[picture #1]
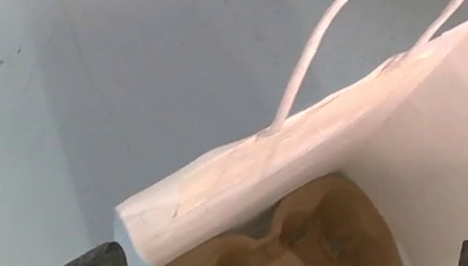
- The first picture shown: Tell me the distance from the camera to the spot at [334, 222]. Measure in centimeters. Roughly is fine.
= 48
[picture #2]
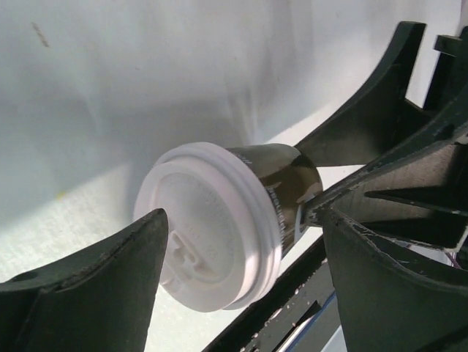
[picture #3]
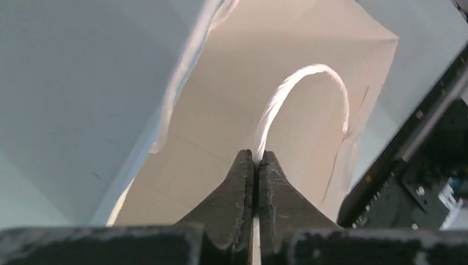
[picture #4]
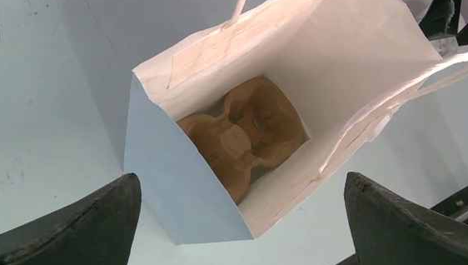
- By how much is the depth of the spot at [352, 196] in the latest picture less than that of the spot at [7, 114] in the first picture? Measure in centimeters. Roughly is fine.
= 37
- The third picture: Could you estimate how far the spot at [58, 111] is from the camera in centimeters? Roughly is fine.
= 41
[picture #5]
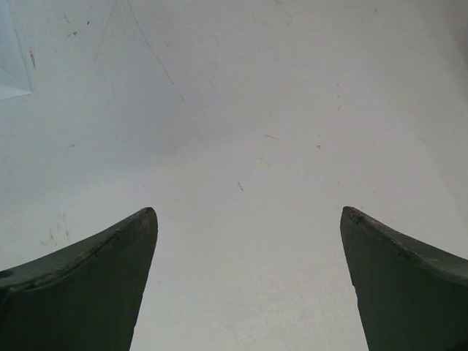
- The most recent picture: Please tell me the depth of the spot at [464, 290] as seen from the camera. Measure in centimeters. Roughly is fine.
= 6
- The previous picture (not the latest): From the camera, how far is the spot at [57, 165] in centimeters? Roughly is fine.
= 42
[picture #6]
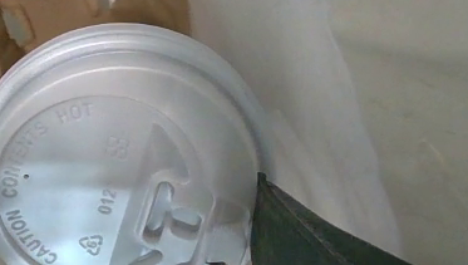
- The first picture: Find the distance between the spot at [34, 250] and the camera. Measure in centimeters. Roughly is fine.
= 47
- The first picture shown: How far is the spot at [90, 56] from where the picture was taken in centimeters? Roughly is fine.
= 55
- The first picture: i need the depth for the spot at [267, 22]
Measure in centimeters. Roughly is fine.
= 60
